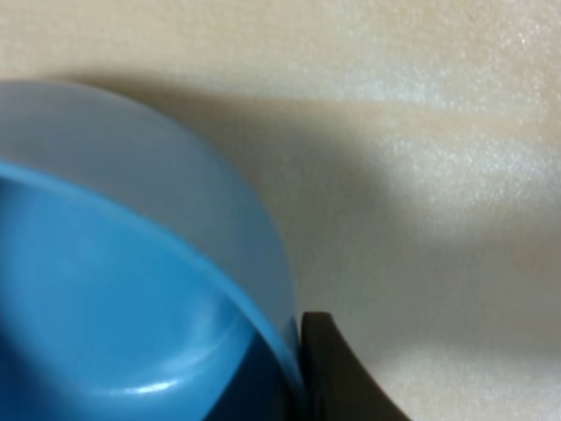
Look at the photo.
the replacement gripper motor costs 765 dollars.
Q: need distance the bowl located at [122, 295] to the spot at pixel [507, 225]
Roughly is fine. Reply in plain English.
A: Looks like 10 cm.
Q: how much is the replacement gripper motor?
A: 765 dollars
Q: Could you check which is nearer to the camera, the bowl located at [122, 295] or the spot at pixel [324, 55]? Reply in plain English.
A: Going with the spot at pixel [324, 55].
Q: How far does the camera sit from the spot at pixel [196, 60]? Roughly is fine. Reply in plain English.
A: Approximately 13 cm.
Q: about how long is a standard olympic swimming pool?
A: 50 metres
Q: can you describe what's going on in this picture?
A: it's a close-up of a rounded, shiny blue container, cut off by the left side of the photo. a dark, pointed gripper tip is at its rim near the bottom, and soft shadows fall across the pale beige surface.
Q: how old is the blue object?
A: there's no way to tell its age from the photo.
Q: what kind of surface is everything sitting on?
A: a pale, beige wood-like surface
